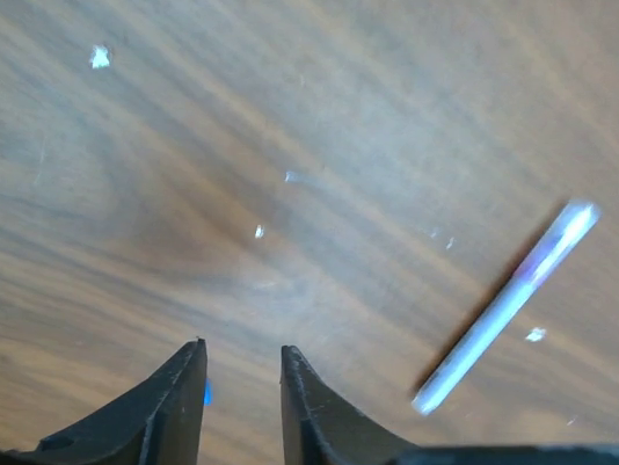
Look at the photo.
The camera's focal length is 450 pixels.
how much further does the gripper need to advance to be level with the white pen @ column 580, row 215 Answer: About 6.8 cm, forward only.
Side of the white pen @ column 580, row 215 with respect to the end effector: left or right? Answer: Pretty sure it's right.
